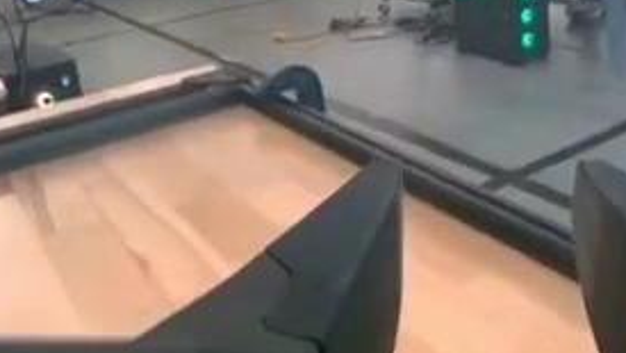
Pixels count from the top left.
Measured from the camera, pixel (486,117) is 117.1 in away.
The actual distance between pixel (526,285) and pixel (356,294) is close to 14.6 in.
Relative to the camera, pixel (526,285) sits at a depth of 16.8 in.
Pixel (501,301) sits 16.3 in from the camera.
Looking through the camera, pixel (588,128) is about 105.4 in away.
